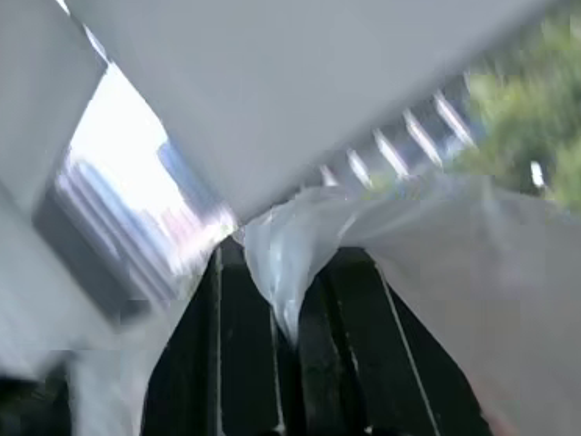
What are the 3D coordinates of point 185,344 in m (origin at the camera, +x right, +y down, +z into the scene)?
(-0.012, 0.015, 0.071)

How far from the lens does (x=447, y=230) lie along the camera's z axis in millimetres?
111

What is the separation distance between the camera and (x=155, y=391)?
67 millimetres

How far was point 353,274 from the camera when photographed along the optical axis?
0.080 meters

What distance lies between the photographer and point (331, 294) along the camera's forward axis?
78mm

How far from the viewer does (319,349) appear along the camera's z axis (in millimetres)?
72

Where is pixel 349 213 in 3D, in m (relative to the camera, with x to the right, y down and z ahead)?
(0.008, -0.001, 0.092)

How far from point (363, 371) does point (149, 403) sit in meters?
0.023

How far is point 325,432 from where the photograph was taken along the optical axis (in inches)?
2.57

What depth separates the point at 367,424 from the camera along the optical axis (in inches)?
2.50

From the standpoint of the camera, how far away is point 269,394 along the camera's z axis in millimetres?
65

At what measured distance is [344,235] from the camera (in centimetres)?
9.0

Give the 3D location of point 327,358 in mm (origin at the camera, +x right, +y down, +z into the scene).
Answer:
(4, 16, 71)
